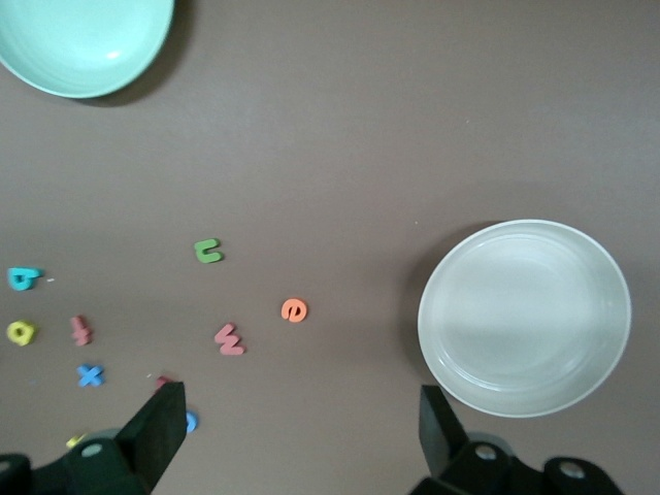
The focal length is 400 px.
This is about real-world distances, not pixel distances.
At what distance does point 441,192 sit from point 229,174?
0.703 feet

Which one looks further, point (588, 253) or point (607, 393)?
point (607, 393)

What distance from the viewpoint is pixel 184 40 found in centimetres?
39.1

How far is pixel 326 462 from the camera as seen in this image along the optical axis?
1.474ft

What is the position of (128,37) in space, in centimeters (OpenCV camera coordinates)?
(-20.1, -20.9, 38.9)

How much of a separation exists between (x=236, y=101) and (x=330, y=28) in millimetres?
114

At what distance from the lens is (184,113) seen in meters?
0.40

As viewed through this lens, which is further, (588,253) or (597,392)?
(597,392)

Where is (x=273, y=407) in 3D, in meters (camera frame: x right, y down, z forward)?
(-0.066, 0.178, 0.445)

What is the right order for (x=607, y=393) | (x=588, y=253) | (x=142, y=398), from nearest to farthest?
(x=588, y=253) → (x=607, y=393) → (x=142, y=398)

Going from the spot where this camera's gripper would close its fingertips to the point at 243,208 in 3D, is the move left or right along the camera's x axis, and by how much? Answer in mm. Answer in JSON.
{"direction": "left", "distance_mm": 81}

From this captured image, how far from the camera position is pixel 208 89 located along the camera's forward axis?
0.40 m

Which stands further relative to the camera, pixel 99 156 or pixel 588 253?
pixel 99 156

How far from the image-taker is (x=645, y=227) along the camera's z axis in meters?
0.38

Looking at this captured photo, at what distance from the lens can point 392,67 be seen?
377mm

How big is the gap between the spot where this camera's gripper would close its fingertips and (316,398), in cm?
29.4

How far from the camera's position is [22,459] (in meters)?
0.11

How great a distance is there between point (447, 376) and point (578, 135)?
0.27 m

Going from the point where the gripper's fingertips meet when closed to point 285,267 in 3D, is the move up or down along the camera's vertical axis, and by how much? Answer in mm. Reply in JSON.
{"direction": "up", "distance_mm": 40}

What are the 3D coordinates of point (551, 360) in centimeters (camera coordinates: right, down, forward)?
(22.2, 11.3, 40.3)

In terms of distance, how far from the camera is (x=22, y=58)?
38.8 centimetres

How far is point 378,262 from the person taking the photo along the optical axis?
408mm

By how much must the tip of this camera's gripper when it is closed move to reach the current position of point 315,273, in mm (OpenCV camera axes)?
(-7, -34, 252)

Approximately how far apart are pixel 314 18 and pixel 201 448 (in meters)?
0.48

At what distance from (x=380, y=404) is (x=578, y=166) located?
312 mm

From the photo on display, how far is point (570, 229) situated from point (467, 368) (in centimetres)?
16.9

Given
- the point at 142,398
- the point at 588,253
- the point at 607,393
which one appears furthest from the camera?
the point at 142,398
